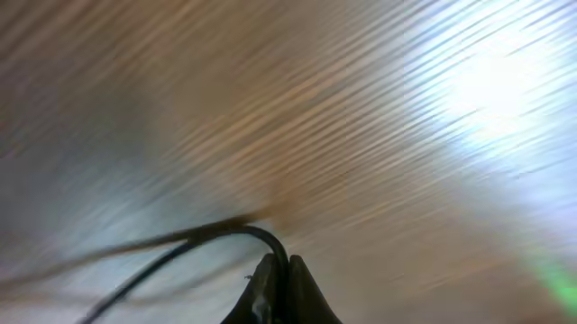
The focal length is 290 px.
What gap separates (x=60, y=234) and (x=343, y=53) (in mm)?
101

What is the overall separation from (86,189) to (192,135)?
3.7 centimetres

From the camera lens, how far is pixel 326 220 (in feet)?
0.333

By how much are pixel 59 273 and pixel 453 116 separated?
5.48 inches

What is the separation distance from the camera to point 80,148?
77 millimetres

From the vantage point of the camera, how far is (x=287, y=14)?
65 mm

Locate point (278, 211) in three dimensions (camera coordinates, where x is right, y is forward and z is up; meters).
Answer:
(-0.003, 0.097, -0.017)

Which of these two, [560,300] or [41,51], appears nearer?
[41,51]

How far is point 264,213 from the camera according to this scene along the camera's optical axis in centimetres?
9.7

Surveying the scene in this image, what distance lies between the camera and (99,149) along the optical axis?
0.255 feet

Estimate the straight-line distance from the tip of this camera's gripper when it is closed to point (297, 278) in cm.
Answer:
2.2

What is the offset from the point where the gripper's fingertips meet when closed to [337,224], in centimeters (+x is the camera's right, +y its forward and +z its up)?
(1.8, 0.8, 1.3)

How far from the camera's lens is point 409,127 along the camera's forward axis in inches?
3.33

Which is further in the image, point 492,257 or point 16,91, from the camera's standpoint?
point 492,257

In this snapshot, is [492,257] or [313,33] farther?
[492,257]

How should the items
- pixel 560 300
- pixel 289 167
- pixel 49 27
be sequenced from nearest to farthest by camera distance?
pixel 49 27
pixel 289 167
pixel 560 300

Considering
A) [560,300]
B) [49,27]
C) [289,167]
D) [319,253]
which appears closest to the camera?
[49,27]

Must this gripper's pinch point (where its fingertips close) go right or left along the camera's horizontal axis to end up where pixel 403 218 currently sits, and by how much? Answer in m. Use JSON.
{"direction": "right", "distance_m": 0.042}

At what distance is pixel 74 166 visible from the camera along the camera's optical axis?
80 millimetres

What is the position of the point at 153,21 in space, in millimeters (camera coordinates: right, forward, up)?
(-29, 63, 30)

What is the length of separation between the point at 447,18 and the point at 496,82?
0.025 m

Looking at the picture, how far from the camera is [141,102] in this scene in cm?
7.2

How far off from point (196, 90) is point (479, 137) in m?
0.084

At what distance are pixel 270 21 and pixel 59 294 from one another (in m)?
0.122

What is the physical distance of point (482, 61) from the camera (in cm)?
7.6

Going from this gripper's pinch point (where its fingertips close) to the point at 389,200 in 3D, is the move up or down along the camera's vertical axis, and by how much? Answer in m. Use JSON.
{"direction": "up", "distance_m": 0.022}

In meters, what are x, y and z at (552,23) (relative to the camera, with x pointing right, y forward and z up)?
(0.066, 0.073, 0.034)
